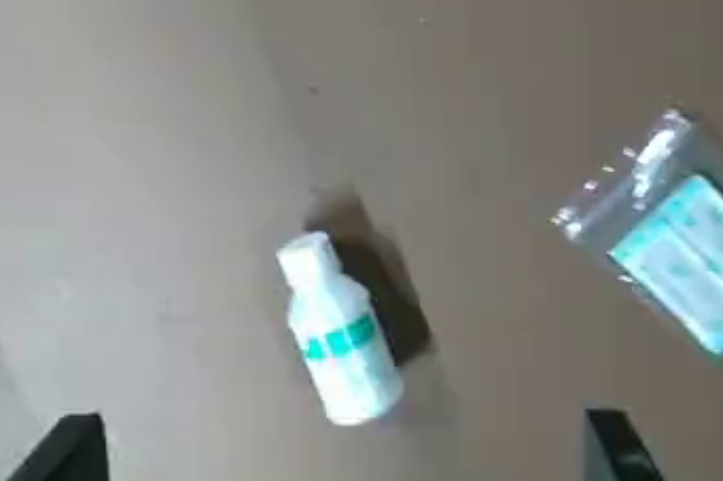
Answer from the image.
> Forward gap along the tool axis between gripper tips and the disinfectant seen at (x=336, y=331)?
Approximately 269 millimeters
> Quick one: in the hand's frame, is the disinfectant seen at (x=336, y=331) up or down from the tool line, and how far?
82 millimeters down
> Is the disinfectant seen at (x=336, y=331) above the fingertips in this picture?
Yes
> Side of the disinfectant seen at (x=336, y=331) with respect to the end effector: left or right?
Left
